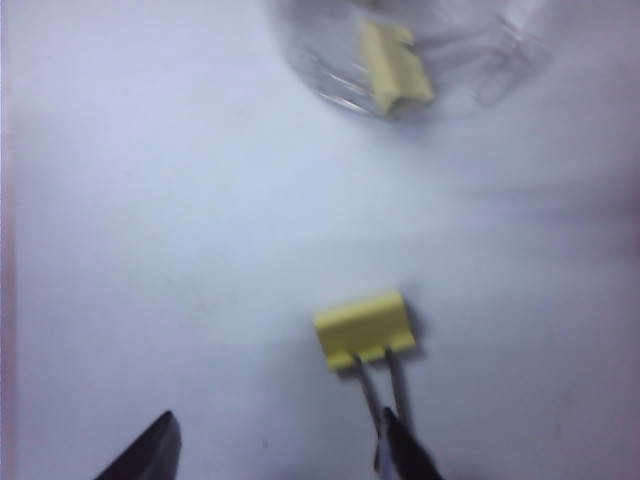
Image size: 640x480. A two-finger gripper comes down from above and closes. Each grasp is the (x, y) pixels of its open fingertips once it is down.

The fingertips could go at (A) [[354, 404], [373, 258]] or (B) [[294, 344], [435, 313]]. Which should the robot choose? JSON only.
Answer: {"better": "B", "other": "slips"}

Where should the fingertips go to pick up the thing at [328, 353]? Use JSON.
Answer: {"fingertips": [[240, 353], [489, 298]]}

